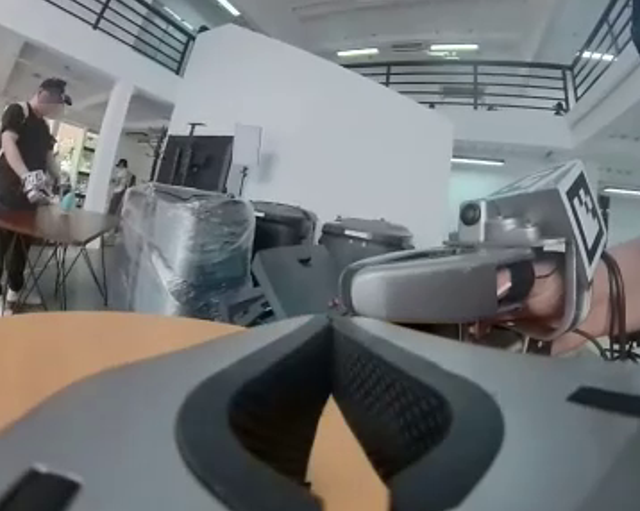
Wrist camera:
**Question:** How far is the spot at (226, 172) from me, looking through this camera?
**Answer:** 3142 millimetres

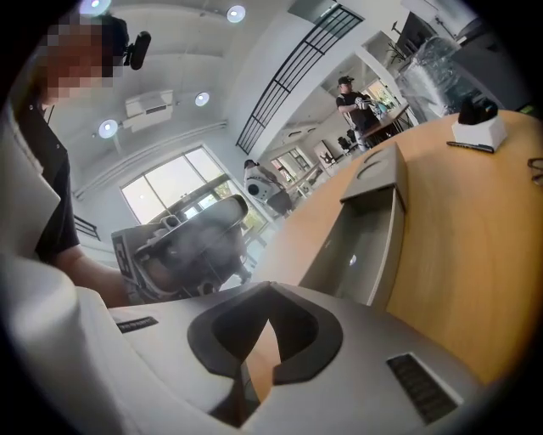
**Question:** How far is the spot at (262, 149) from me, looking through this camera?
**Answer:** 5754 millimetres

